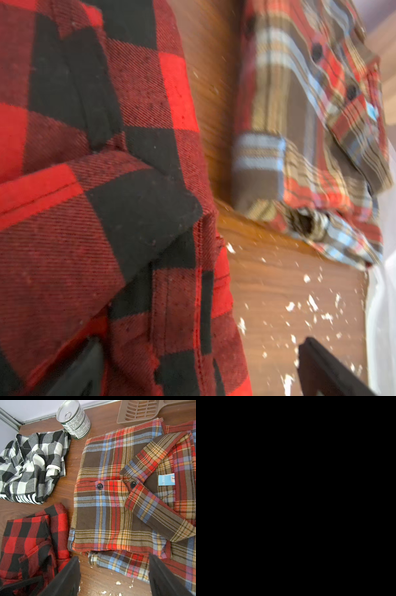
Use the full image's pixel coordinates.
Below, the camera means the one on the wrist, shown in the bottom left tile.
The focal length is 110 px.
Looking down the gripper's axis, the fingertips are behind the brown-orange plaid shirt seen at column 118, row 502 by 13.9 cm.
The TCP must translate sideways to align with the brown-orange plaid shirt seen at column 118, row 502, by 2.0 cm right.
